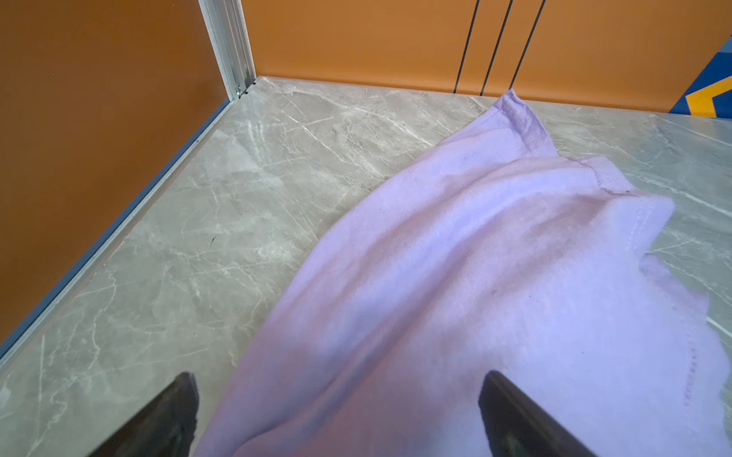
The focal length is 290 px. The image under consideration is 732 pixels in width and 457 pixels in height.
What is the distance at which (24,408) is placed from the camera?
6.30 inches

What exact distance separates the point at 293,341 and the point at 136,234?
0.587ft

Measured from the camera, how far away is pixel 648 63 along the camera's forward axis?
38.9cm

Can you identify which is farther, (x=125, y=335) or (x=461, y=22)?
(x=461, y=22)

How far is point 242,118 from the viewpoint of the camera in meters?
0.358

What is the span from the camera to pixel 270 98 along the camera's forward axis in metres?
0.390

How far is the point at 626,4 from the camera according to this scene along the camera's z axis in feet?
1.152

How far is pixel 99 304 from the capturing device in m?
0.201

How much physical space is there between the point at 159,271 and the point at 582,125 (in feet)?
1.533

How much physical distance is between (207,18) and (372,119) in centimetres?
26.9

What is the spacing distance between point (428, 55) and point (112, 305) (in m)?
0.449

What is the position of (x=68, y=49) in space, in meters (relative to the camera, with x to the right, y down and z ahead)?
(-0.255, -0.144, 0.227)

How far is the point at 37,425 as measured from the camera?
156 millimetres

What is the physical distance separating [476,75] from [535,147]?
164 mm

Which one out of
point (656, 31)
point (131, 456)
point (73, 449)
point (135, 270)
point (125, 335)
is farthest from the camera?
point (656, 31)

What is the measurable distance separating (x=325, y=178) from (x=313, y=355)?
0.549 ft

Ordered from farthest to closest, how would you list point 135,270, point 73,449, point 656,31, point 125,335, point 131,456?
point 656,31 > point 135,270 > point 125,335 > point 73,449 > point 131,456

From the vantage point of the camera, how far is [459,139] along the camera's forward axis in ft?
1.081

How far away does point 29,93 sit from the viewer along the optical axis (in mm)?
205

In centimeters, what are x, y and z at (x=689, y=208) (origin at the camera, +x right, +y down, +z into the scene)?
(28.8, -1.7, 28.5)

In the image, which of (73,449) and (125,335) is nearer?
(73,449)

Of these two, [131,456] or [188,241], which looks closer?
[131,456]

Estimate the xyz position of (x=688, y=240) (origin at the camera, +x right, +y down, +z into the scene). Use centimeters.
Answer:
(26.2, 0.8, 26.0)
